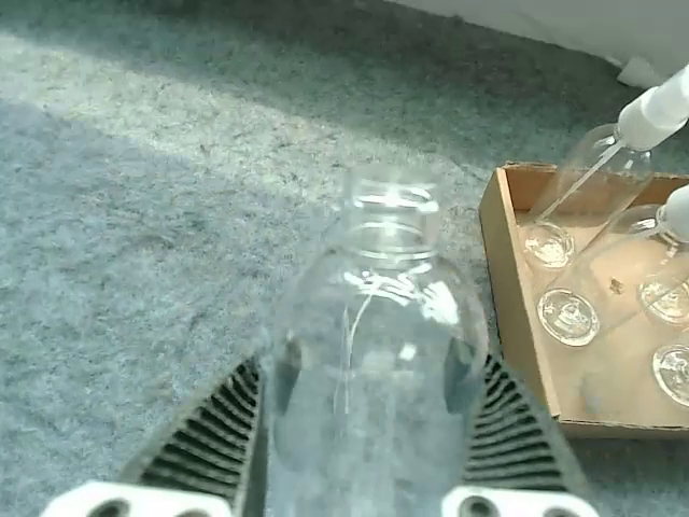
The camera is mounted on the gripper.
Report the point-to-point distance between the point at 140,115 and the point at 584,98. (in inches) Tell me briefly.
Just about 13.5 inches.
Report the point-to-point distance between the point at 623,290 and the point at 78,245. (in inches) Tell me briefly.
Just about 13.0 inches.
Report the point-to-point distance between the point at 244,109 and the point at 580,391. (in inches) Tell me briefly.
Just about 11.2 inches.
is the point at 93,198 behind the point at 244,109 depth-wise
(yes/no)
no
